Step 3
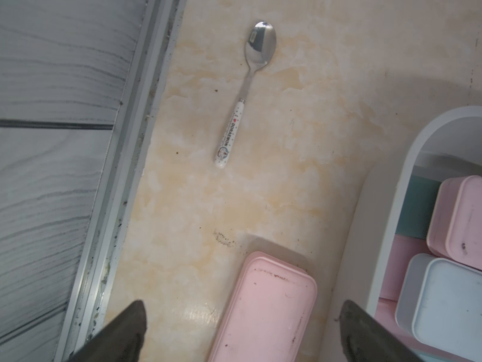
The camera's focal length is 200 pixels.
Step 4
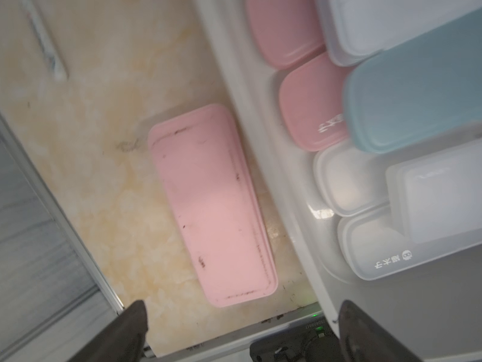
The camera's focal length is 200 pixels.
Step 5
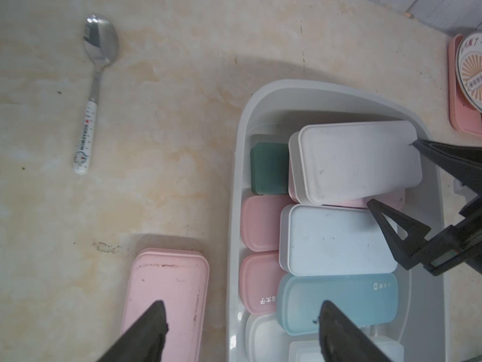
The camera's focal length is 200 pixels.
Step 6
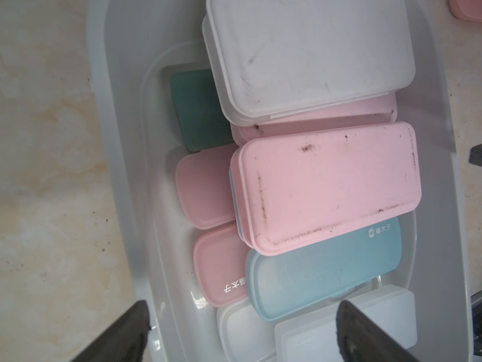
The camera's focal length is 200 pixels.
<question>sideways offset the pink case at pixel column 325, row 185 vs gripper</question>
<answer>3 inches right</answer>
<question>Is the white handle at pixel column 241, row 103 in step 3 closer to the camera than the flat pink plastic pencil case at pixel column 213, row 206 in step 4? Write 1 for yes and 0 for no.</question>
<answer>0</answer>
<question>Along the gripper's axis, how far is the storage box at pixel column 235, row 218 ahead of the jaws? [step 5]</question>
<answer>4 inches</answer>
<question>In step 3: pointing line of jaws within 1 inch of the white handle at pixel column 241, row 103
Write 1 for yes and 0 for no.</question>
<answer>0</answer>
